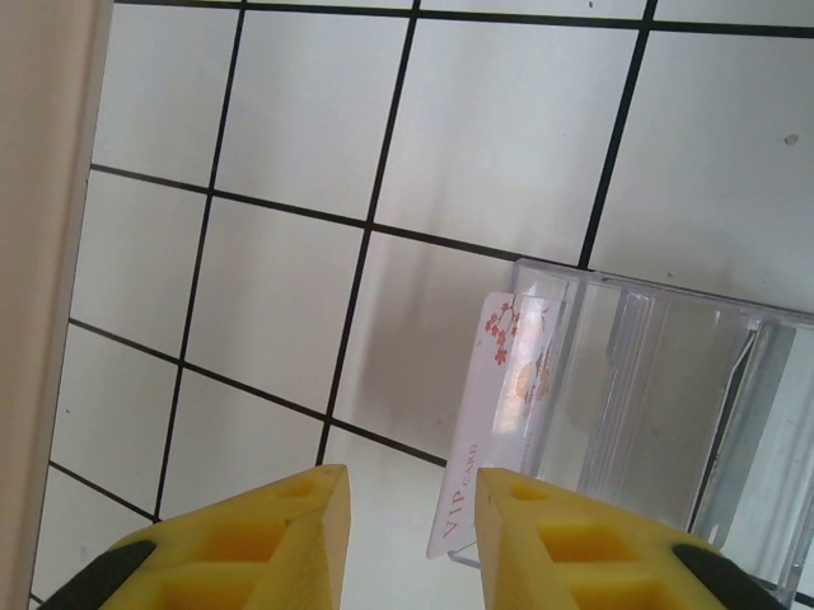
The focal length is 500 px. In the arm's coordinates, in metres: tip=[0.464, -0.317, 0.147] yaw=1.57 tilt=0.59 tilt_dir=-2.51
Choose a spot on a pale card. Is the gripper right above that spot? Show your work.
Pale card: at (490, 432)
Going straight down, the gripper lands at: (491, 417)
Gap right in the picture: about -0.002 m
Gap up in the picture: about -0.007 m
Picture right, in the arm's axes = (cos(yaw), sin(yaw)) = (cos(1.57), sin(1.57)) = (0.001, 1.000)
Picture up, in the arm's axes = (-sin(yaw), cos(yaw)) = (-1.000, 0.001)
Move = gap right * picture right + gap up * picture up = -0.002 * (0.001, 1.000) + (-0.007) * (-1.000, 0.001) = (0.007, -0.002) m
Goal = tip + move = (0.464, -0.317) + (0.007, -0.002) = (0.471, -0.319) m
Distance to move = sqrt(0.007^2 + (-0.002)^2) = 0.007 m
Lined up (within 0.02 m)? 0.007 < 0.02, so yes
